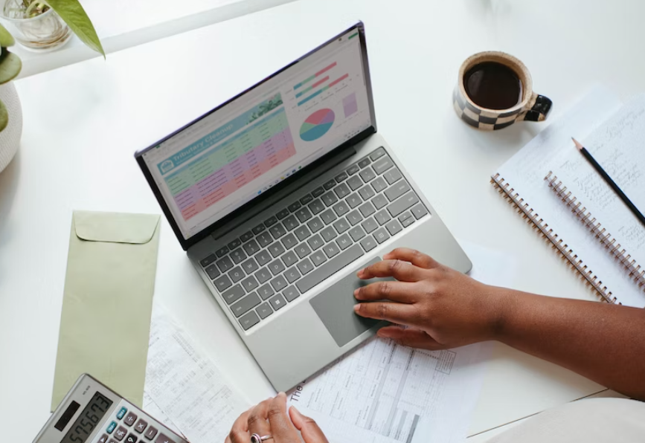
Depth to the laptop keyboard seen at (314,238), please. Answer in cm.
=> I'd estimate 111.7 cm.
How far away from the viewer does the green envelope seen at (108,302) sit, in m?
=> 1.099 m from the camera.
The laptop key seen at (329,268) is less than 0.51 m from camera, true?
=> no
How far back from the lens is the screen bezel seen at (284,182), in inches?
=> That's 44.2 in.
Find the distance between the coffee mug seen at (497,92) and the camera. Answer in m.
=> I'd estimate 1.168 m.
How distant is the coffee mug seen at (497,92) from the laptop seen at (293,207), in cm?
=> Just about 29.3 cm.
